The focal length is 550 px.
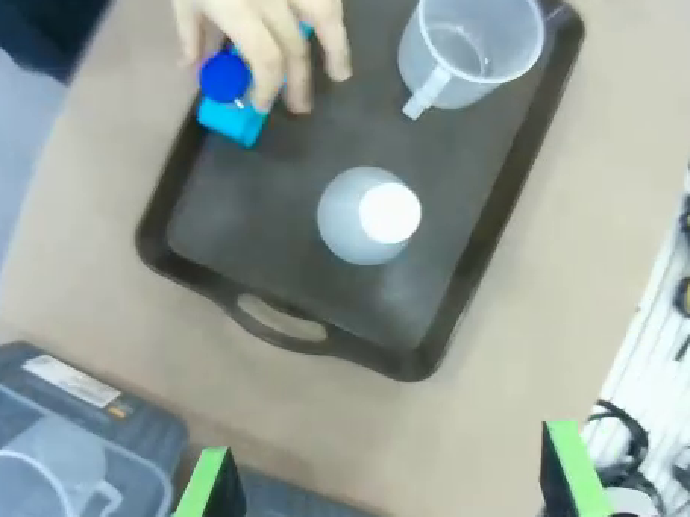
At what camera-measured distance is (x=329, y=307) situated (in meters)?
0.487

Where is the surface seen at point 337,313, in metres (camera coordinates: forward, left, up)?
(0.488, 0.007, -0.048)

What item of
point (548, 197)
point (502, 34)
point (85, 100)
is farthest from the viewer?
point (548, 197)

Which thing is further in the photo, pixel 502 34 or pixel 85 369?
pixel 85 369

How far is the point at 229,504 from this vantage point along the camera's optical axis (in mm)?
132

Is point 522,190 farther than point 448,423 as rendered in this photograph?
No

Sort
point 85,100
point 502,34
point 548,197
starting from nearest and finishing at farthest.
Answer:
point 502,34 → point 85,100 → point 548,197

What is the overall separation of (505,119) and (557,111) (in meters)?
0.059

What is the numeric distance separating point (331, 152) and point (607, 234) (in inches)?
11.13

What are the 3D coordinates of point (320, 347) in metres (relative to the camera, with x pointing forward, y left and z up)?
(0.462, 0.020, -0.075)

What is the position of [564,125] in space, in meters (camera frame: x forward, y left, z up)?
(0.498, -0.213, 0.132)

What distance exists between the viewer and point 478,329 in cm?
50.3

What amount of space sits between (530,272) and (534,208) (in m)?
0.061

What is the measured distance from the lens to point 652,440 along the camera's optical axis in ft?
2.197

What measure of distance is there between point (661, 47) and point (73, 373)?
0.683m

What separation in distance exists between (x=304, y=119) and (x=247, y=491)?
327mm

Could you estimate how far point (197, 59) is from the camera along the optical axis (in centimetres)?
36.8

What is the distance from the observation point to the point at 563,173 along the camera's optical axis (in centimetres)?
50.1

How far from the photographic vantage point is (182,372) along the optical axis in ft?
1.586

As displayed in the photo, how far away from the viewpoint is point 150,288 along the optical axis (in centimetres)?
47.7

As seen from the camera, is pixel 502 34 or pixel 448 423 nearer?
pixel 502 34

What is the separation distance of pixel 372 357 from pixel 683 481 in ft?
1.778

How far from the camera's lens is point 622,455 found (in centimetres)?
66.7
